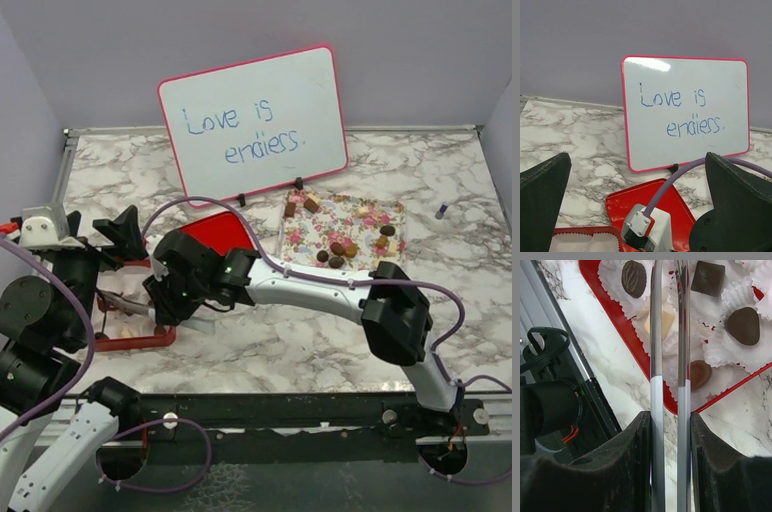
left or right of the jaws: the dark heart @ <742, 325>
Answer: Right.
Is the robot's tool lined up with the dark square @ <709, 276>, allowing 23 mm of error? (yes/no)
Answer: No.
How far forward is the dark square @ <709, 276>, measured from the fingertips along where the gripper points?
Answer: 128 mm.
